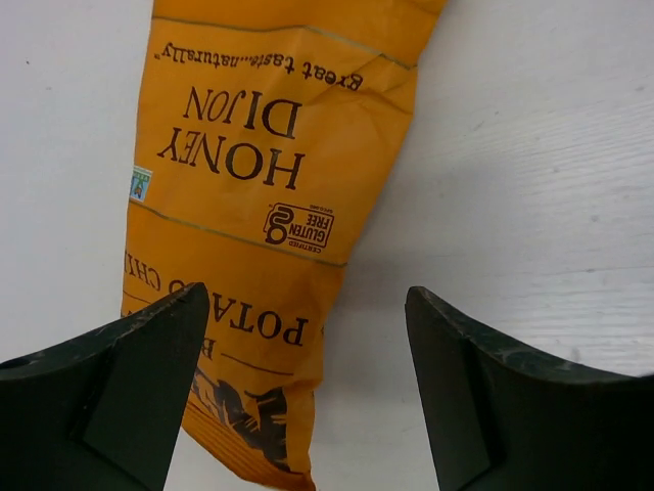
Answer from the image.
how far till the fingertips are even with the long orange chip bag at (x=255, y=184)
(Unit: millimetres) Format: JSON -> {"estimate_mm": 64}
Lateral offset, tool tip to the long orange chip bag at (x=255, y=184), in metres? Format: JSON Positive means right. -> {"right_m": -0.025}
